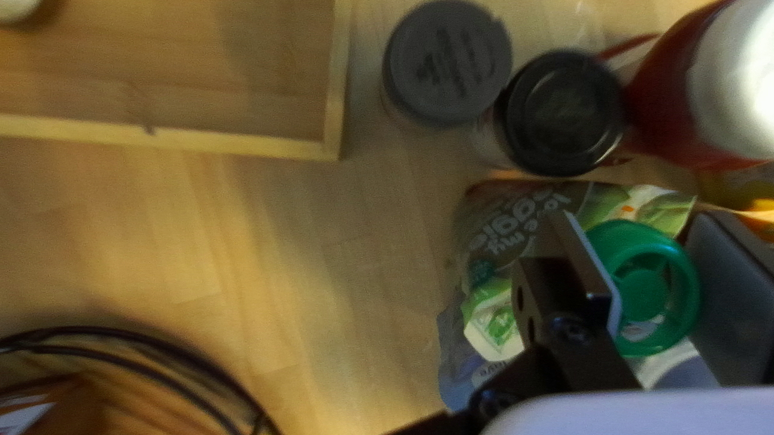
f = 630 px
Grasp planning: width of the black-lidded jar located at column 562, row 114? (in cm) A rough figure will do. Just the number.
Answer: 4
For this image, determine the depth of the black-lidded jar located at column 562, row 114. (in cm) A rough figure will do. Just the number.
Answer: 22
